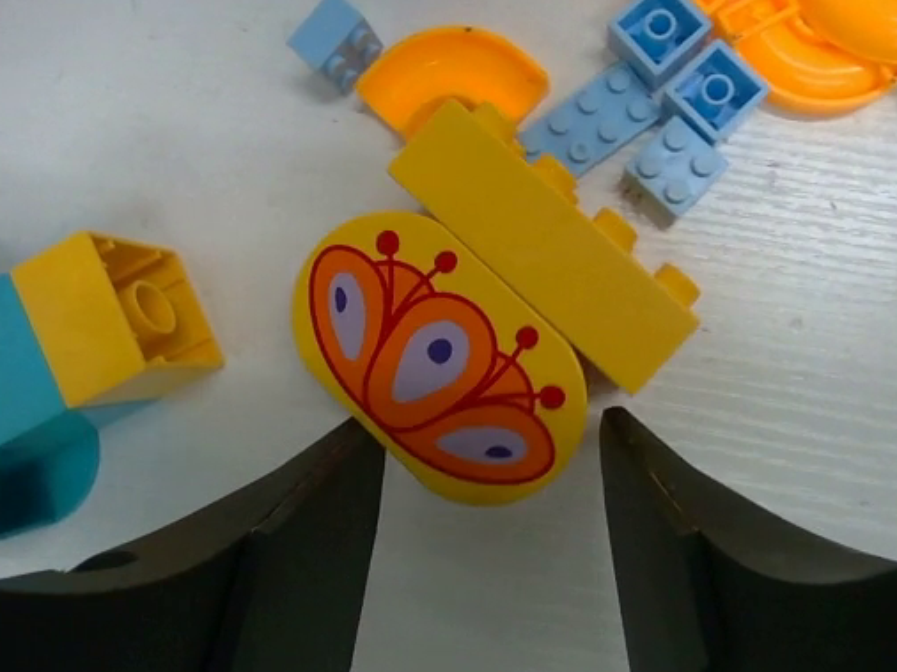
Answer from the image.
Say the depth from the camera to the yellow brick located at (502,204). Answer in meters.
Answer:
0.13 meters
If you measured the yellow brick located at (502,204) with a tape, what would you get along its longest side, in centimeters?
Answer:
6 centimeters
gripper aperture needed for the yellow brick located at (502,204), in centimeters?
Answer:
2 centimeters
